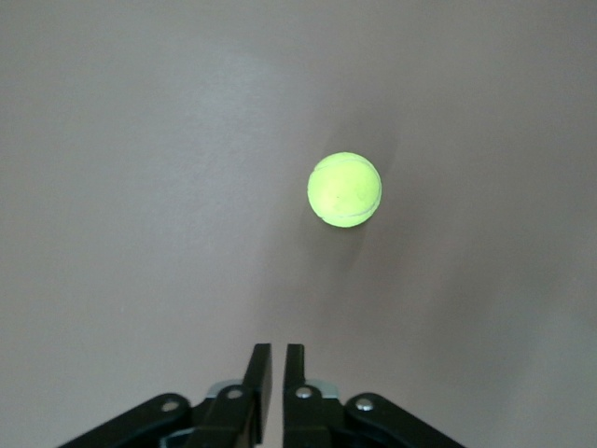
[request] From this vantage point, how far off is the yellow-green tennis ball? Roughly is fine.
[reply] 30 cm.
